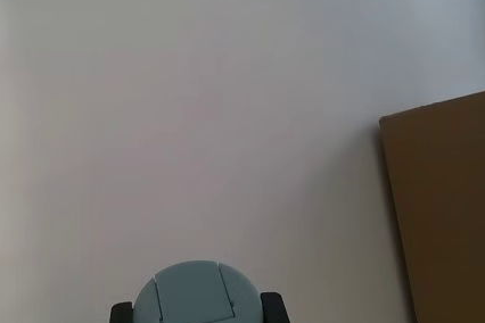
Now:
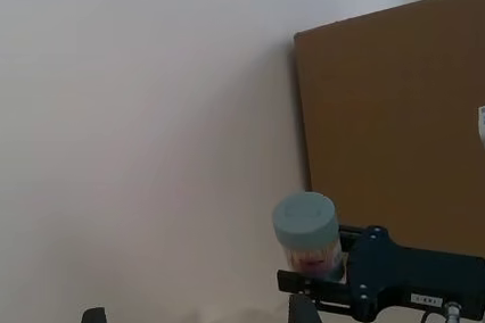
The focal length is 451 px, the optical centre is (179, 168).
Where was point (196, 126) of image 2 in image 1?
[289, 213]
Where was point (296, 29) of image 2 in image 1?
[381, 112]
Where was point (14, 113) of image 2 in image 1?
[133, 210]
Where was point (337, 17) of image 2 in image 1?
[423, 97]
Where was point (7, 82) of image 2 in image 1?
[128, 184]
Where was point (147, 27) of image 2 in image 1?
[243, 126]
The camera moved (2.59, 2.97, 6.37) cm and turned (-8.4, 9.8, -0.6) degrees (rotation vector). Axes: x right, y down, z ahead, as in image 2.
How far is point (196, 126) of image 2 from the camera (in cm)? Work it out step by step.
Match in image 1: (289, 213)
Lens distortion: small
With the camera's turn undone = (289, 213) rotated by (8.4, -9.8, 0.6) degrees = (209, 147)
Shift in y = 147 - 126 = 21 px
Pixels from centre = 147 - 168 = -21 px
Depth = (focal length * move down - pixels from centre * move ahead) / shift = (451 * 2.97 - (-21) * 6.37) / 21 = (1339.47 - (-133.77)) / 21 = 1473.24 / 21 = 70.2 cm
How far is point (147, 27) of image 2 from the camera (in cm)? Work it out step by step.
Match in image 1: (243, 126)
Lens distortion: small
With the camera's turn undone = (243, 126) rotated by (8.4, -9.8, 0.6) degrees = (167, 59)
Shift in y = 59 - 27 = 32 px
Pixels from centre = 59 - 168 = -109 px
Depth = (focal length * move down - pixels from centre * move ahead) / shift = (451 * 2.97 - (-109) * 6.37) / 32 = (1339.47 - (-694.33)) / 32 = 2033.8 / 32 = 63.6 cm
